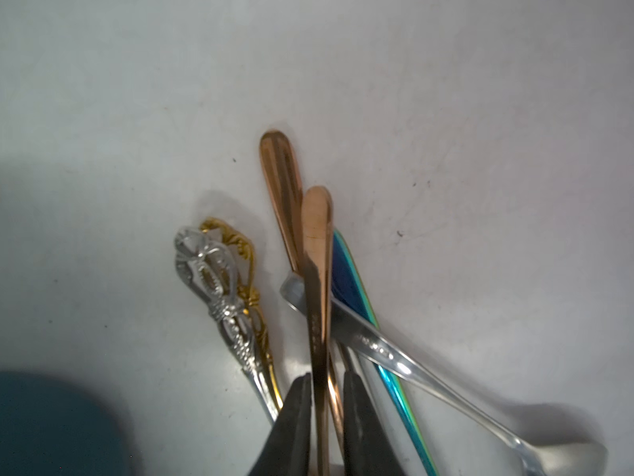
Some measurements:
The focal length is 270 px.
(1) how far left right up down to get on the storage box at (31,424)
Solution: Needs 116 millimetres left and 19 millimetres down to point at the storage box at (31,424).
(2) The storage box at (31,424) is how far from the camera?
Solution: The storage box at (31,424) sits about 103 millimetres away.
